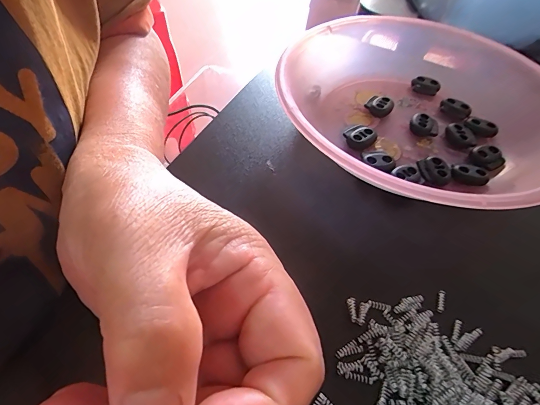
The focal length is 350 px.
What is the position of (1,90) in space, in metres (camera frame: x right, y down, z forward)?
(-0.103, -0.043, 0.127)

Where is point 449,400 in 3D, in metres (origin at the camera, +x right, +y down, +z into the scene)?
(0.073, 0.081, 0.153)

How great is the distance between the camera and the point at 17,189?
13.6cm

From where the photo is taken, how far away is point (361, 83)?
30.3cm

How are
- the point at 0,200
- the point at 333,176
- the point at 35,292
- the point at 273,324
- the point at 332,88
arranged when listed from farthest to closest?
the point at 332,88, the point at 333,176, the point at 35,292, the point at 0,200, the point at 273,324

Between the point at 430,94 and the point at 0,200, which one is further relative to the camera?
the point at 430,94

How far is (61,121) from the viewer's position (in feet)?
0.49

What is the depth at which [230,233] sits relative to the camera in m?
0.12

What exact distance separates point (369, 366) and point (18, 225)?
161 millimetres

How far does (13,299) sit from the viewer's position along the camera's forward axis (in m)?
0.15

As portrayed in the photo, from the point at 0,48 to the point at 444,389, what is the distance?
22.3cm

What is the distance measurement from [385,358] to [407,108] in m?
0.20

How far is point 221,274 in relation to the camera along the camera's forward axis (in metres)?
0.11

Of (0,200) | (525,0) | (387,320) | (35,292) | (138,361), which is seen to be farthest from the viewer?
(525,0)

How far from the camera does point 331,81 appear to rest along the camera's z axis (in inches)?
11.69

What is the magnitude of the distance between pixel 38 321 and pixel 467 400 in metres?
0.19

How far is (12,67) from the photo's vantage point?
12.9cm

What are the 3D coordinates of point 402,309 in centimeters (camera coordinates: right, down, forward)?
(6.4, 5.2, 18.1)

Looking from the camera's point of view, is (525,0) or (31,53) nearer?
(31,53)

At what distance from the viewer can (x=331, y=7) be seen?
1.23 meters

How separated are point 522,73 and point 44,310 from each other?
0.36 meters

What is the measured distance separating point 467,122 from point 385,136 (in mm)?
63

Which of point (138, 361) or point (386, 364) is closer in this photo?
point (138, 361)
